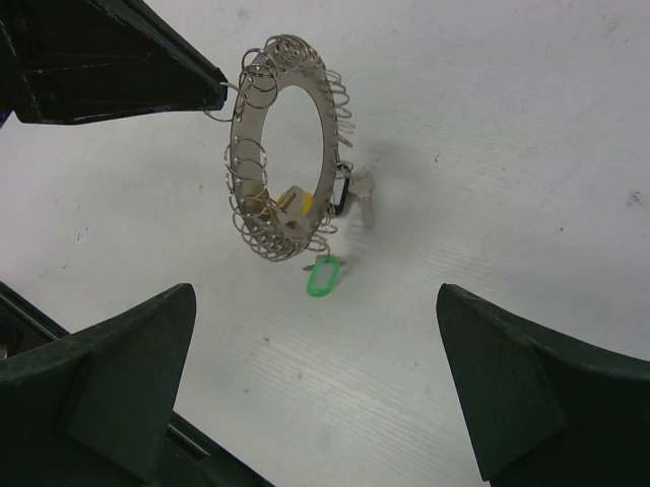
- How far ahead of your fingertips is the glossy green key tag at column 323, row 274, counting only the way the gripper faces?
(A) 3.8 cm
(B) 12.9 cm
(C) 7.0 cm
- B
